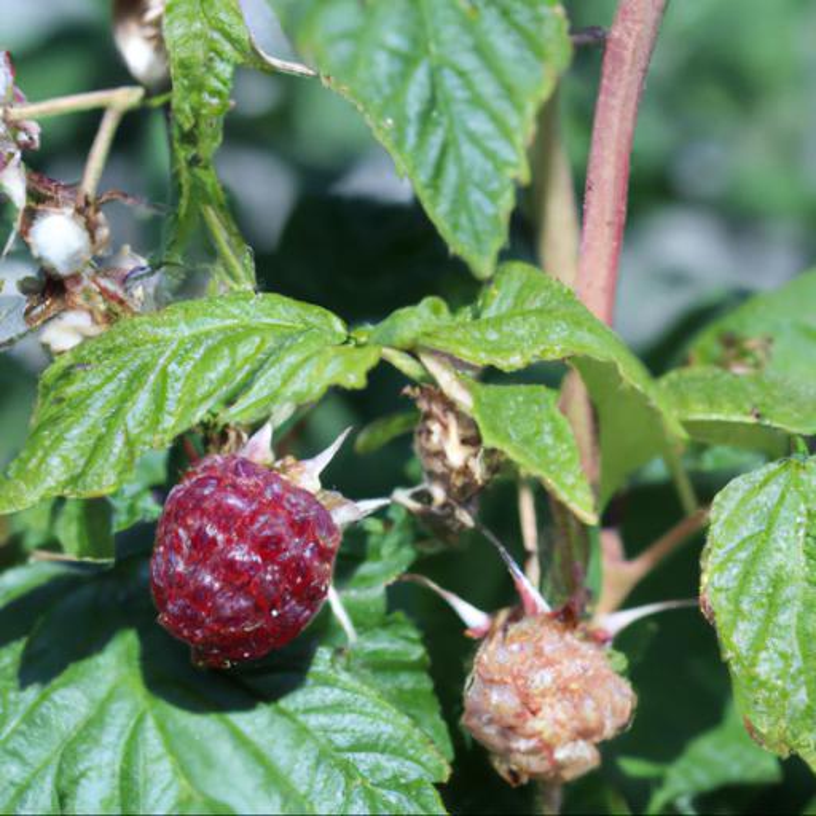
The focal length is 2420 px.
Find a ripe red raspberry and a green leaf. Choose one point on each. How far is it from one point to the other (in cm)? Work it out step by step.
Ripe red raspberry: at (239, 560), depth ≈ 22.2 cm
Green leaf: at (572, 337), depth ≈ 21.9 cm
Difference across the image ≈ 3.7 cm
Depth difference = 22.2 − 21.9 = 0.3 cm
Distance = √(difference across the image² + depth difference²) = √(3.7² + 0.3²) = 3.7 cm
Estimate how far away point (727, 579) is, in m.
0.221
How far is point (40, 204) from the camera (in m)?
0.229
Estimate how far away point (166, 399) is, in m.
0.219
